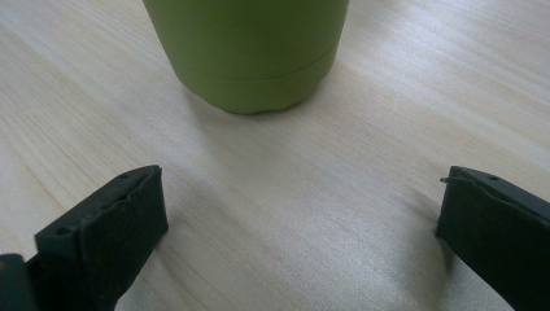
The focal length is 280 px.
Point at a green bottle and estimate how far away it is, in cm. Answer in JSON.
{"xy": [251, 48], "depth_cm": 8.0}
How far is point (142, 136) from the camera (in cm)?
11.4
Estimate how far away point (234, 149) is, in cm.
11.1
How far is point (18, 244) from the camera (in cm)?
9.5
